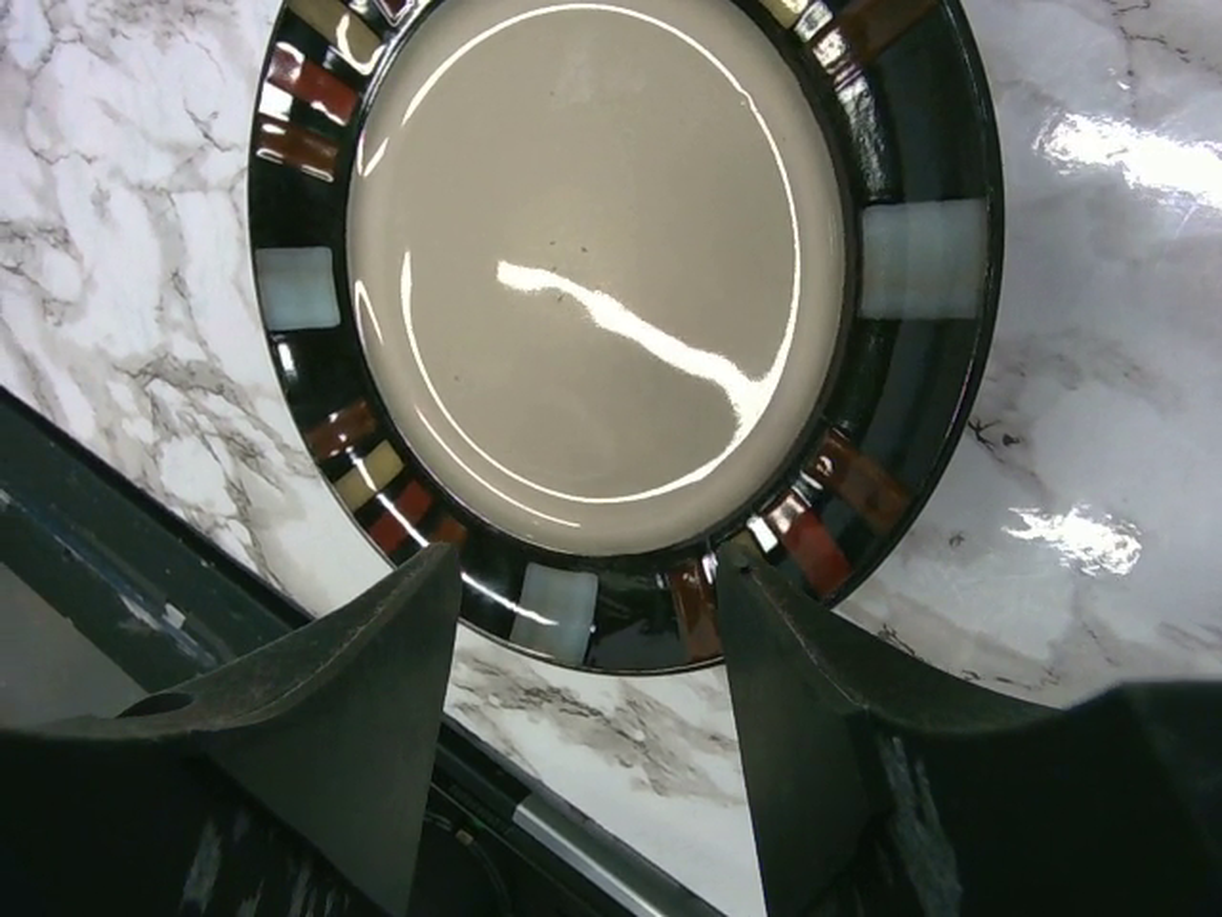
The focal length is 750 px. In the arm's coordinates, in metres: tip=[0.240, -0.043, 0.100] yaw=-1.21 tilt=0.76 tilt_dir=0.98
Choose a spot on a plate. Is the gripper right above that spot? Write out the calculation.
Plate: at (625, 277)
Spot straight below the gripper: (705, 478)
Gap right in the image ≈ -0.026 m
Gap up in the image ≈ 0.051 m
Image right, in the arm's axes = (cos(yaw), sin(yaw)) = (cos(-1.21), sin(-1.21)) = (0.353, -0.936)
Image up, in the arm's axes = (-sin(yaw), cos(yaw)) = (0.936, 0.353)
Move = gap right × image right + gap up × image up = -0.026 × (0.353, -0.936) + 0.051 × (0.936, 0.353) = (0.039, 0.042) m
Target = tip + move = (0.240, -0.043) + (0.039, 0.042) = (0.279, -0.001) m
Distance to move = √(0.039² + 0.042²) = 0.057 m
Lined up (within 0.02 m)? 0.057 ≥ 0.02, so no
